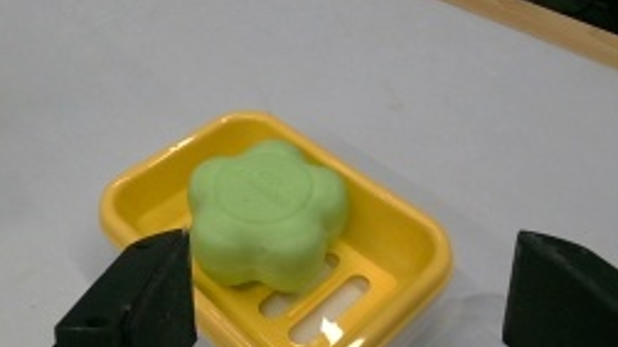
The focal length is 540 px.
(1) Tell me how wide the green flower-shaped soap located at [267, 200] is.
Solution: 6.0 cm.
(2) What's the camera's distance to the green flower-shaped soap located at [267, 200]?
Solution: 20.4 cm.
